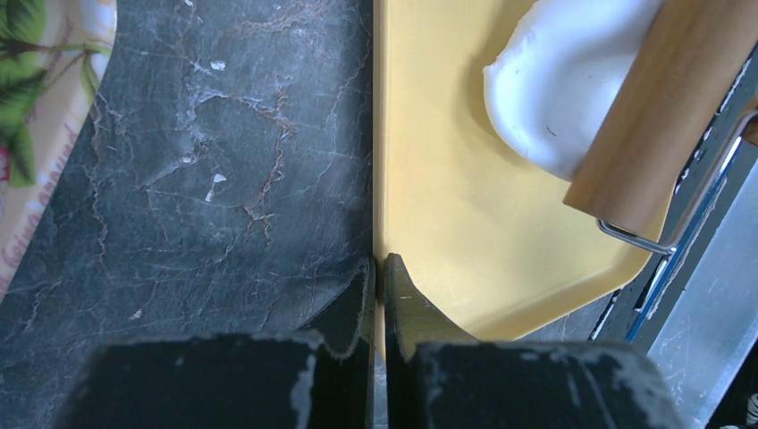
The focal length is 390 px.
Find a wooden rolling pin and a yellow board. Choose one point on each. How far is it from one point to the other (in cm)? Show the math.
Wooden rolling pin: at (701, 39), depth ≈ 11.5 cm
Yellow board: at (511, 258), depth ≈ 19.8 cm
Difference in the image plane ≈ 8.1 cm
Depth difference = 19.8 - 11.5 = 8.3 cm
Straight-line distance = √(difference in the image plane² + depth difference²) = √(8.1² + 8.3²) = 11.6 cm
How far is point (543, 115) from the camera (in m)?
0.146
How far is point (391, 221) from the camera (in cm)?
14.9
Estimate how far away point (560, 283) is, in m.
0.233
